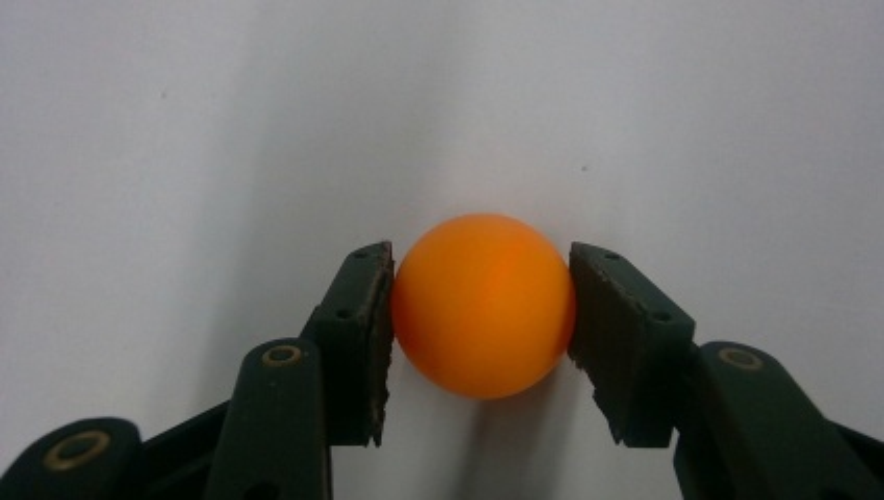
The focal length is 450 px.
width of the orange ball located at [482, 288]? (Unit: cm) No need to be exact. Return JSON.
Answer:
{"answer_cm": 3}
